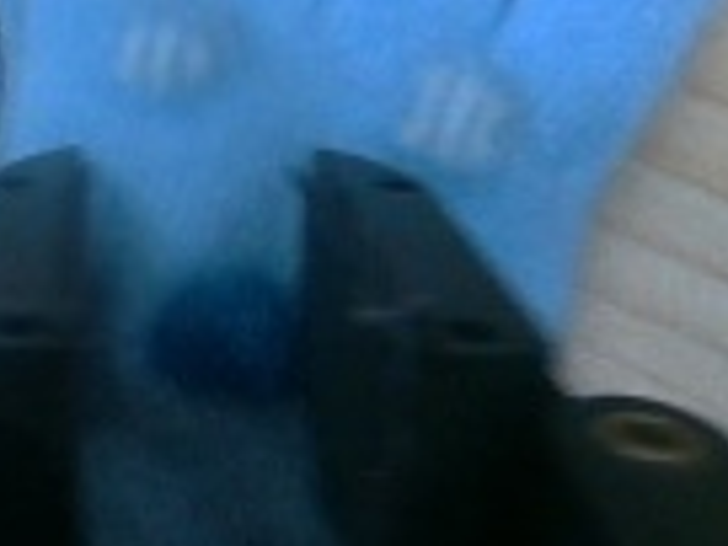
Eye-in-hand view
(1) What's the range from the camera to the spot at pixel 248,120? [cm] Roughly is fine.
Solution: 10 centimetres
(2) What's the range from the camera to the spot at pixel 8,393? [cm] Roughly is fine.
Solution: 7 centimetres
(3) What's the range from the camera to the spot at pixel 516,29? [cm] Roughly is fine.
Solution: 11 centimetres
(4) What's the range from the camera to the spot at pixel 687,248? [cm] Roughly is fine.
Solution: 13 centimetres
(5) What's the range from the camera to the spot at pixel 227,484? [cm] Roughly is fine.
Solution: 9 centimetres
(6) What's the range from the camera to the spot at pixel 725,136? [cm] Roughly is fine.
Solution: 13 centimetres
